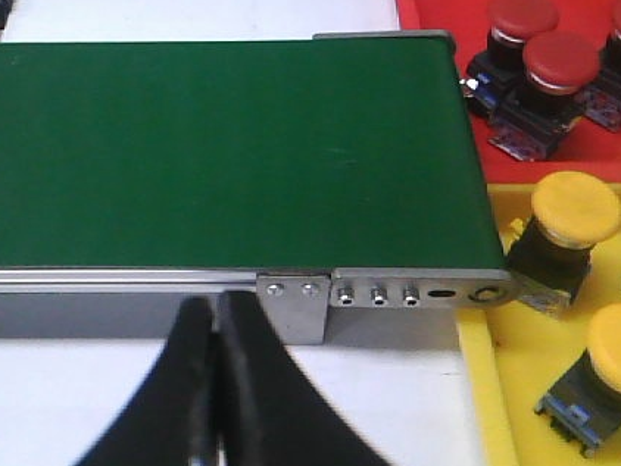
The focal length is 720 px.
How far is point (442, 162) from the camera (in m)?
0.354
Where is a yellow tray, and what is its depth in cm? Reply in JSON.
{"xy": [518, 350], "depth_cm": 36.2}
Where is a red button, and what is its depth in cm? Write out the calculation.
Position in the image: (521, 15)
Edges: (492, 25), (550, 1)
Span in the image = sqrt((550 - 492)^2 + (25 - 1)^2) = 63 px
Real span ≈ 3.5 cm
Depth = focal length * real span / span in the image = 720 * 3.5 / 63 = 40.0 cm
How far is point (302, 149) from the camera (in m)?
0.364
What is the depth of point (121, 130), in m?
0.378
